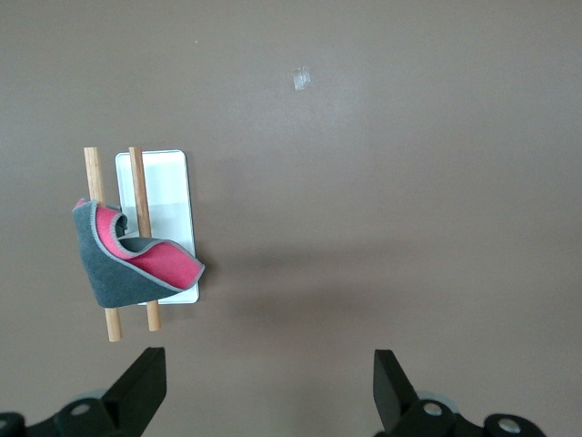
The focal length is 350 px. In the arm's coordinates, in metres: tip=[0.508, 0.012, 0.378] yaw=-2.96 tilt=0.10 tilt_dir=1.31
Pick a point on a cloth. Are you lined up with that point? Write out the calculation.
Cloth: at (127, 269)
Spot straight below the gripper: (298, 218)
Offset right in the picture ≈ -0.191 m
Offset up in the picture ≈ -0.030 m
Picture right, in the arm's axes = (cos(yaw), sin(yaw)) = (cos(-2.96), sin(-2.96)) = (-0.984, -0.181)
Picture up, in the arm's axes = (-sin(yaw), cos(yaw)) = (0.181, -0.984)
Move = offset right · picture right + offset up · picture up = -0.191 · (-0.984, -0.181) + (-0.030) · (0.181, -0.984) = (0.183, 0.064) m
Target = tip + move = (0.508, 0.012) + (0.183, 0.064) = (0.691, 0.076) m
Distance to move = √(0.183² + 0.064²) = 0.194 m
Lined up (within 0.02 m)? 0.194 ≥ 0.02, so no
